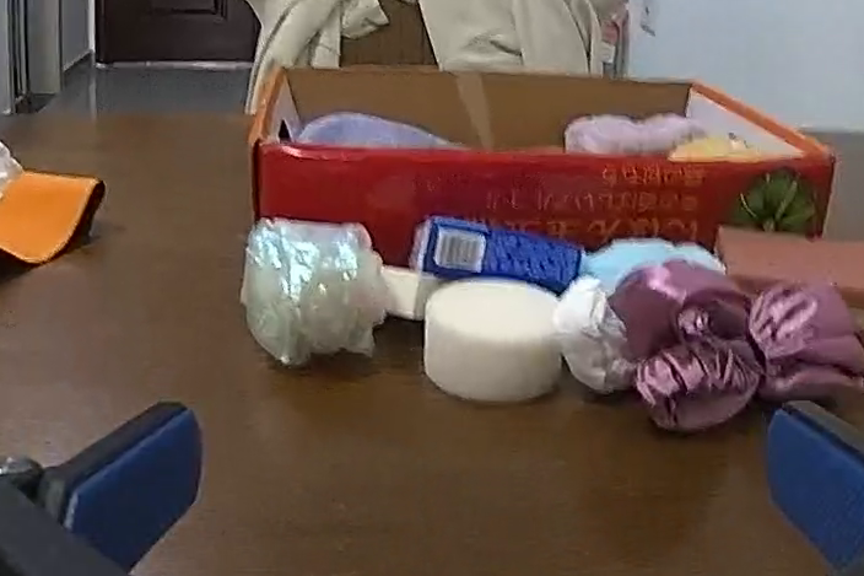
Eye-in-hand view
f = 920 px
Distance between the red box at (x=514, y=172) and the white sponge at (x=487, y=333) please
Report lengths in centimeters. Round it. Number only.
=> 12
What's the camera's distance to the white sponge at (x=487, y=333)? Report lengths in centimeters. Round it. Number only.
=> 36
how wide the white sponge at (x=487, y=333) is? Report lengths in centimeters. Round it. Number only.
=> 5
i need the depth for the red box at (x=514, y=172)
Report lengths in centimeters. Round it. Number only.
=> 46
